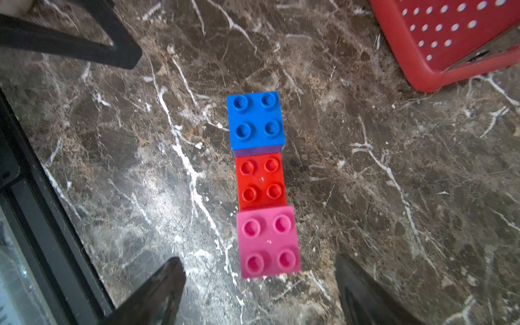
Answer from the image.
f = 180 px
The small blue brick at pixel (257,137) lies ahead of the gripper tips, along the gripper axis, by 0.037 m.
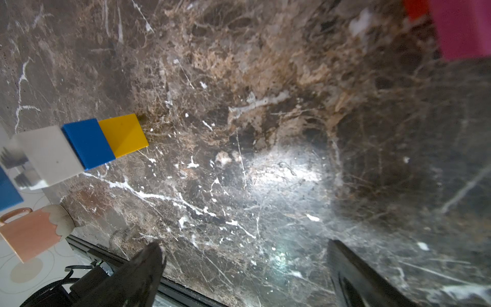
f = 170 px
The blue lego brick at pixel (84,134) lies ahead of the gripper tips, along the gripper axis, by 0.049 m.
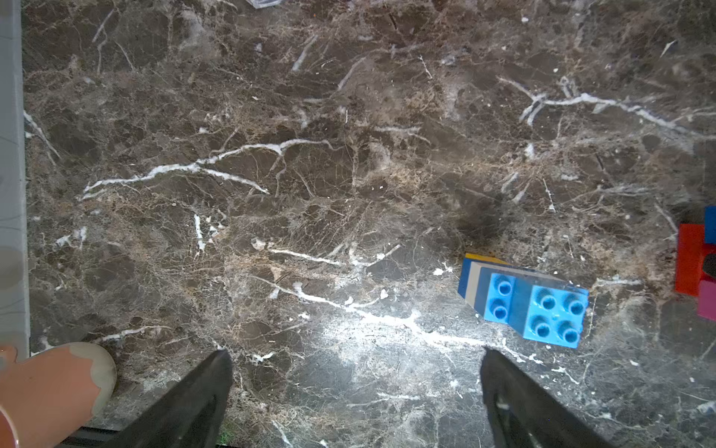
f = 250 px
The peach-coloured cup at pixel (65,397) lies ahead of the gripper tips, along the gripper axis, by 0.090 m.
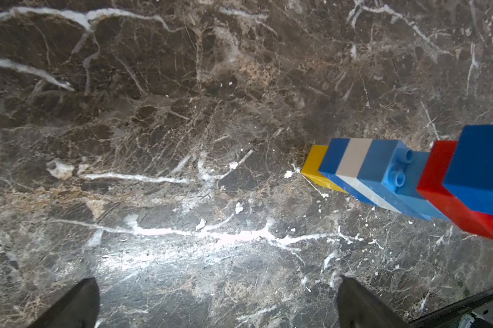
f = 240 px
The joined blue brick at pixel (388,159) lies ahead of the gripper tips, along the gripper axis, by 0.086 m.
